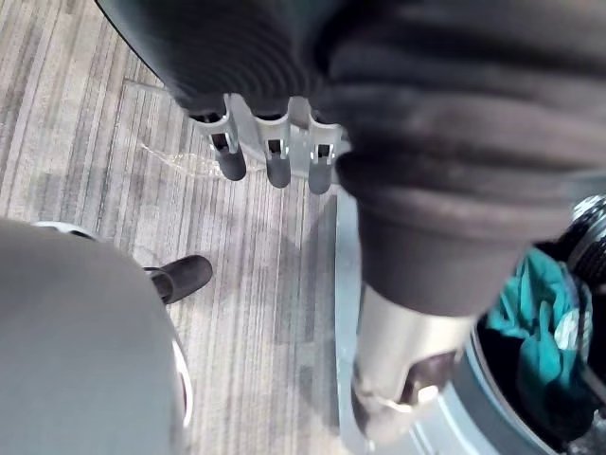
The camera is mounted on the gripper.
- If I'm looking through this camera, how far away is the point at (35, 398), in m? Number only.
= 0.115
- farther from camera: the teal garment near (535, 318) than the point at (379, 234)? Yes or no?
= Yes
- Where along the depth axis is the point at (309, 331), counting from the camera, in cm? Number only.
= 60.1
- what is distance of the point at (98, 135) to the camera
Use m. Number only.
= 0.519
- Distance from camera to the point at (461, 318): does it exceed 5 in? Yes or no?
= No
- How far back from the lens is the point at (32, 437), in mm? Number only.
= 111
